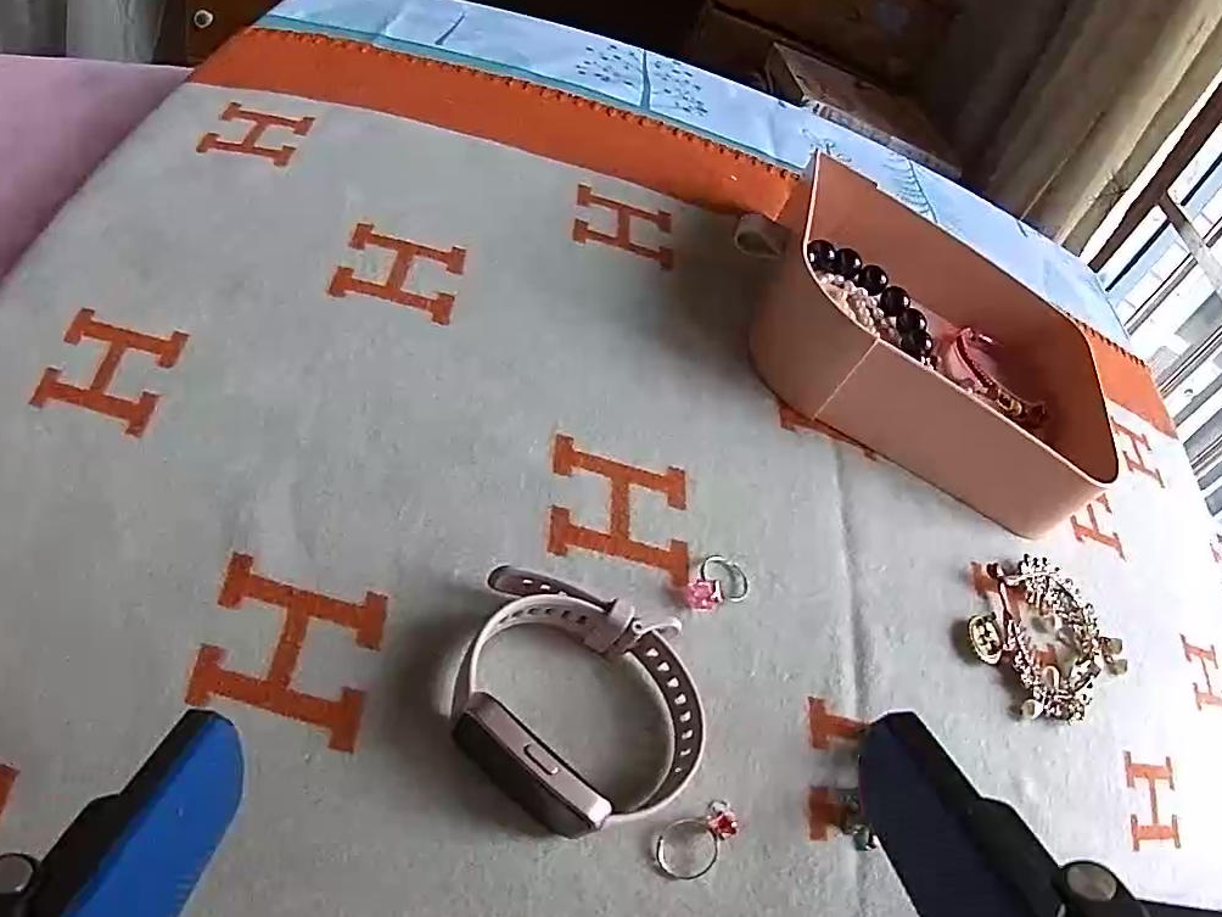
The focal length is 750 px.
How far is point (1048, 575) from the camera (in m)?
0.263
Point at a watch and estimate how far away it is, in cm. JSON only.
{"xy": [509, 751], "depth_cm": 16.3}
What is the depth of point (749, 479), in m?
0.251
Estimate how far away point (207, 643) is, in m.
0.177
